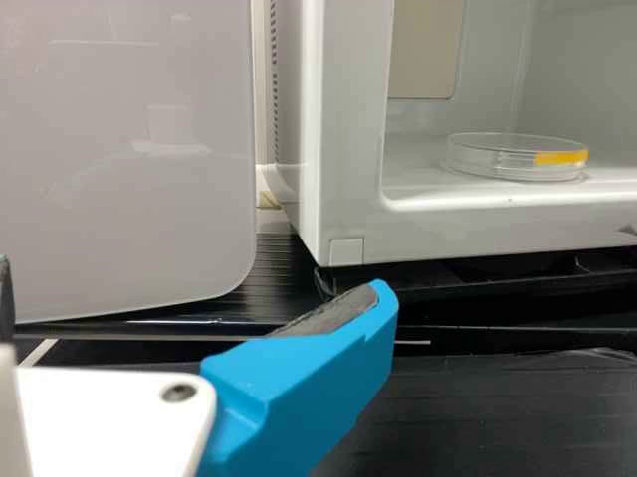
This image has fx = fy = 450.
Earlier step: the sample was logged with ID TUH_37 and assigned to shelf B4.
Operator: Range to the petri dish at (517,158), in centimetres?
Robot: 27.8
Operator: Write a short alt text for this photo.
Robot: Blue gripper finger near an open white appliance
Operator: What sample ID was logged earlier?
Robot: TUH_37
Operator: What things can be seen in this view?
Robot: A blue and white gripper, an open white appliance with its door, a clear dish with a yellow label, and a black surface underneath.
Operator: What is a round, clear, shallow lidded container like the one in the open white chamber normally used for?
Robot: It is normally used for growing and observing cell or microbe cultures in a lab.
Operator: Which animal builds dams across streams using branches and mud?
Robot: The beaver
